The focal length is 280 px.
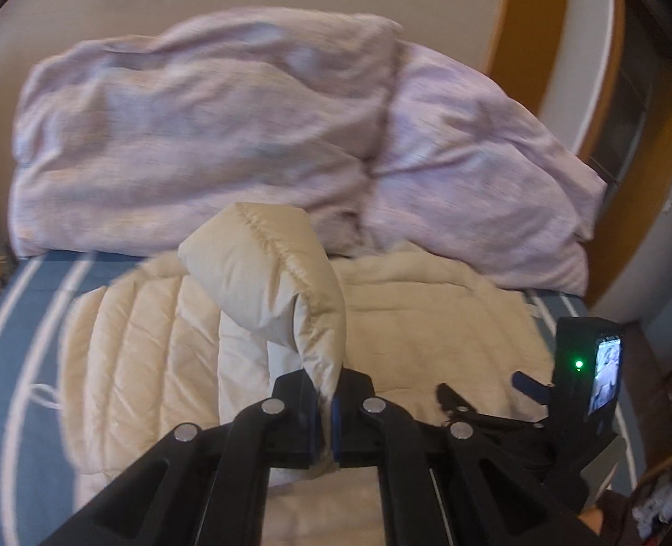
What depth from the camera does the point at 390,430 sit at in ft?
0.218

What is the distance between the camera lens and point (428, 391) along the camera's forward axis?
25.8 cm

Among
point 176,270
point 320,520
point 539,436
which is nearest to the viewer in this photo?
point 539,436

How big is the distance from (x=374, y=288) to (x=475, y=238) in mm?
193

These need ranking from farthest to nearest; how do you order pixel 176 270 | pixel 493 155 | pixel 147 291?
pixel 493 155, pixel 176 270, pixel 147 291

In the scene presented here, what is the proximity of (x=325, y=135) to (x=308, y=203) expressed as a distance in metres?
0.090

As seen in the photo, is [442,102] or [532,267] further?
[532,267]

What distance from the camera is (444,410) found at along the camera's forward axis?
0.192m

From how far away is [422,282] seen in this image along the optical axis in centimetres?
36.8

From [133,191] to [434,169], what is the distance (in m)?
0.410

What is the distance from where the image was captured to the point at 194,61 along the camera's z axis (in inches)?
9.35

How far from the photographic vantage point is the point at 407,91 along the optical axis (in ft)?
1.067

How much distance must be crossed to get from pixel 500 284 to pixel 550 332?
0.453ft

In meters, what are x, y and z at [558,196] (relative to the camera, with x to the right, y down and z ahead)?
(0.378, -0.132, 0.353)

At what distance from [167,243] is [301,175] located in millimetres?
198

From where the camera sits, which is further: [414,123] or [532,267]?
[532,267]

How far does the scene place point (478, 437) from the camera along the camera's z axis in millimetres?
61

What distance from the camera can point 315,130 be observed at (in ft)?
1.006

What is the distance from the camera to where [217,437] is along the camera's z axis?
0.211ft

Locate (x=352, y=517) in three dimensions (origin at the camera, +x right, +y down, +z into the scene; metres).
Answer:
(0.015, 0.182, 0.150)

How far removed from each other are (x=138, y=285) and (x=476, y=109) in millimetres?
481

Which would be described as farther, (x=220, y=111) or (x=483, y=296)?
(x=483, y=296)

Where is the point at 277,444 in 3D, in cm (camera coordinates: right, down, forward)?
(-1.5, 4.7, 6.5)
